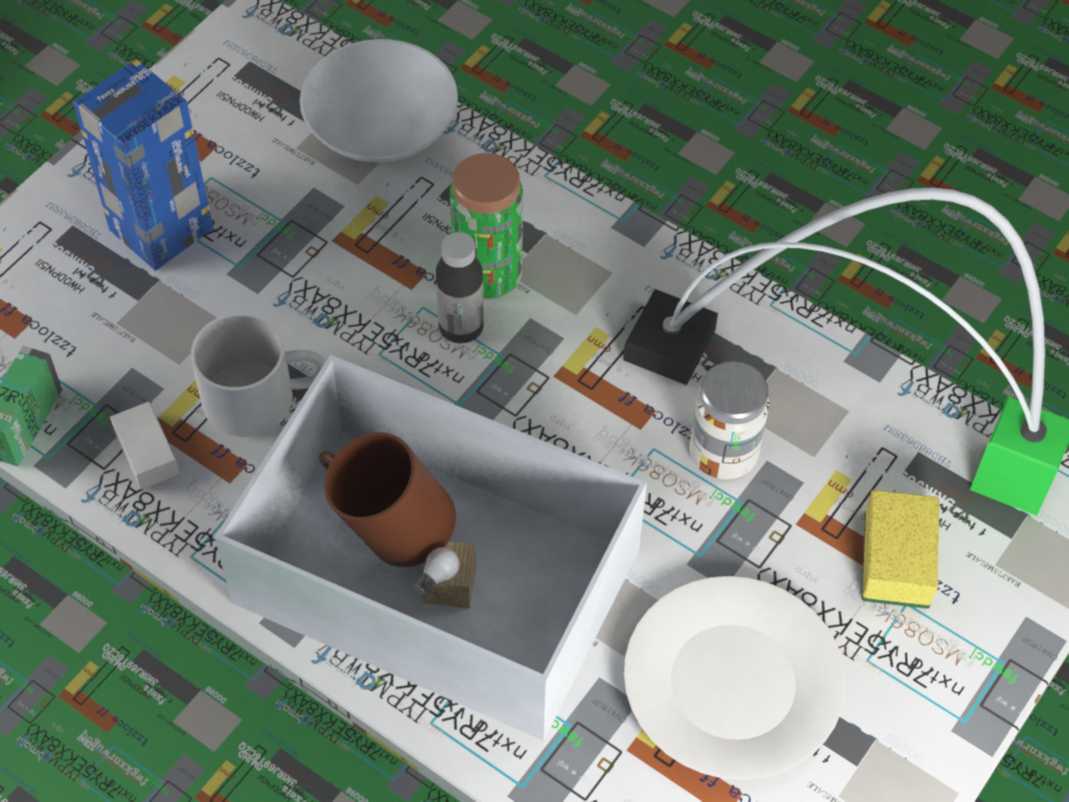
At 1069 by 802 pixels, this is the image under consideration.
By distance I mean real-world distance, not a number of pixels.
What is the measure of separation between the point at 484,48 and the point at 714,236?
0.527 m

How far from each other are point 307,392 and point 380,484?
0.104 meters

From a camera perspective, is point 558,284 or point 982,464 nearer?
point 982,464

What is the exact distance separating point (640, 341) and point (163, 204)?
466mm

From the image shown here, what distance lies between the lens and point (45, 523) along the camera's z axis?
277.3 centimetres

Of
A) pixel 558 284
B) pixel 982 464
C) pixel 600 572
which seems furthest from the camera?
pixel 558 284

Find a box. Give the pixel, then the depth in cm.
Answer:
[145, 163], 179.8 cm

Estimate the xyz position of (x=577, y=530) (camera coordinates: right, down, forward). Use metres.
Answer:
(0.039, 0.116, 1.765)

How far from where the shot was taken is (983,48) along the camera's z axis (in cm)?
327.1

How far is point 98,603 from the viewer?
8.882 feet

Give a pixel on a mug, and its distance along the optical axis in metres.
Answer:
(243, 364), 1.855 metres

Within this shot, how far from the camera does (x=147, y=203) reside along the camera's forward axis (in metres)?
1.838

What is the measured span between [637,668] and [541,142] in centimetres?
160.8

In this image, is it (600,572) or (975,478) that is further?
(975,478)

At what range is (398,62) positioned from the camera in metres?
2.032

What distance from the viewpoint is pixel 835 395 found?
1849mm

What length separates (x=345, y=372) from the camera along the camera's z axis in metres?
1.728

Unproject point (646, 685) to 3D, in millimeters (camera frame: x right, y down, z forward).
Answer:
(95, 241, 1675)

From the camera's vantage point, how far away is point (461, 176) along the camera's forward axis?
1795 mm
